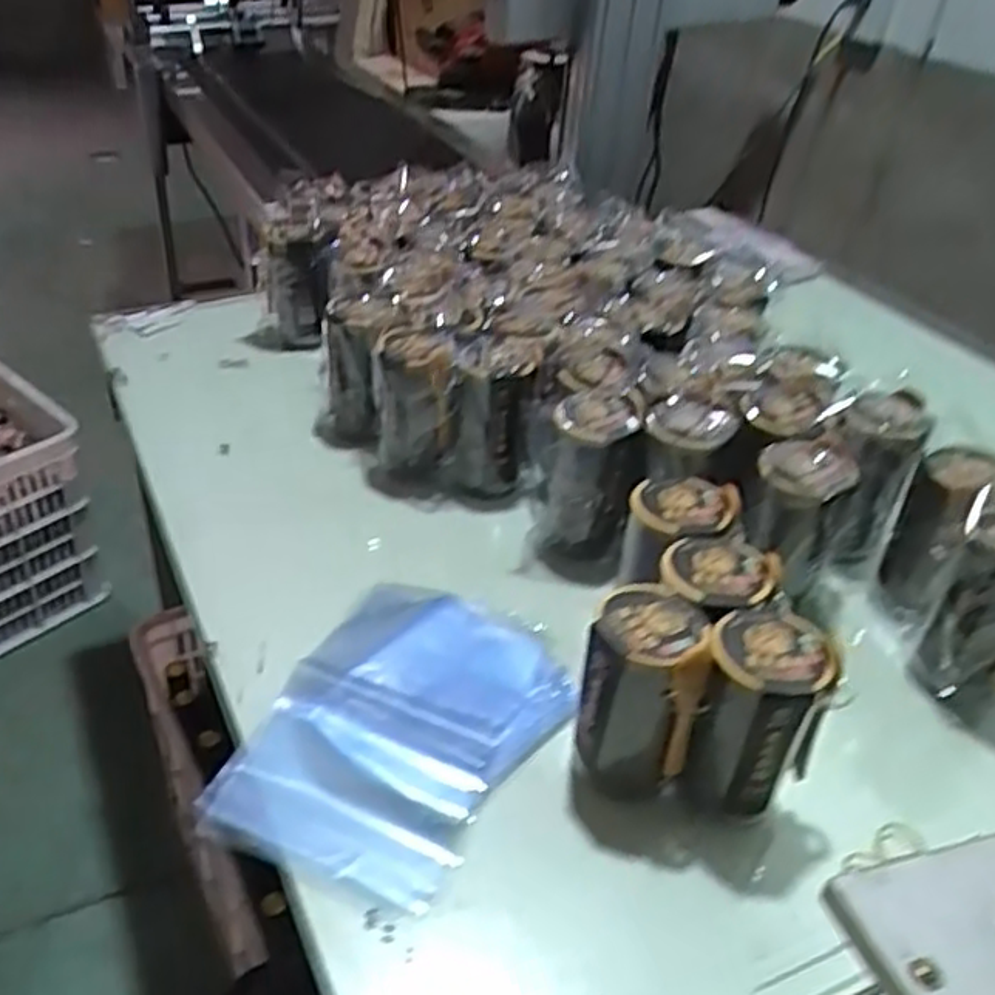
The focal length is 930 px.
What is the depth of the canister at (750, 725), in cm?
58.1
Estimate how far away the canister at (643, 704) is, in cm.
59.8
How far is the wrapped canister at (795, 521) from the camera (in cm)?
72.3
